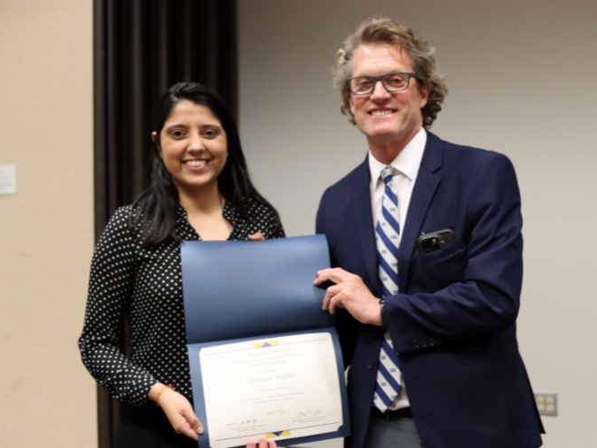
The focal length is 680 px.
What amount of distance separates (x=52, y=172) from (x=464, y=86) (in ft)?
6.69

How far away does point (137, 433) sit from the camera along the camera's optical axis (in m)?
1.70

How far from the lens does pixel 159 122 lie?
183 centimetres

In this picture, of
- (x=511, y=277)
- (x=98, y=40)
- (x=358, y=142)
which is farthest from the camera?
(x=358, y=142)

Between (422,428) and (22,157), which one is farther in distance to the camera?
(22,157)

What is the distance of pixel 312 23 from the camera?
3.80 metres

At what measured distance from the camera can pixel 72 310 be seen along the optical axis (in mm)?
3041

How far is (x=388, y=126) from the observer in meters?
1.63

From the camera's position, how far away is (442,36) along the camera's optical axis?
11.5ft

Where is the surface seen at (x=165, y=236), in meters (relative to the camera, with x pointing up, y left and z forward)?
(-0.03, 0.33, 1.71)

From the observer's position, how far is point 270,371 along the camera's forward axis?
1605mm

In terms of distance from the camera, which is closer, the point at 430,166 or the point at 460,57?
the point at 430,166

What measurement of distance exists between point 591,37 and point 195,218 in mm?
2323

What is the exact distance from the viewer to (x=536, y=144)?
3341 mm

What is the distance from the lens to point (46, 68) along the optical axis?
308 cm

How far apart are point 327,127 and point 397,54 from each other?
2.11 m

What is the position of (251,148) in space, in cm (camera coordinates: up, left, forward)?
(44, 27, 394)

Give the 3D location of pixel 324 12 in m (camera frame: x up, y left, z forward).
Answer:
(1.16, -0.14, 3.78)

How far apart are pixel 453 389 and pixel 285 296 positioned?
0.44m

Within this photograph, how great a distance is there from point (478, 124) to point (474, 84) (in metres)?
0.20

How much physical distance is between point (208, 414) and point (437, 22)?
2621 millimetres

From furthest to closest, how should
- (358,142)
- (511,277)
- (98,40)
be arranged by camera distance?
1. (358,142)
2. (98,40)
3. (511,277)
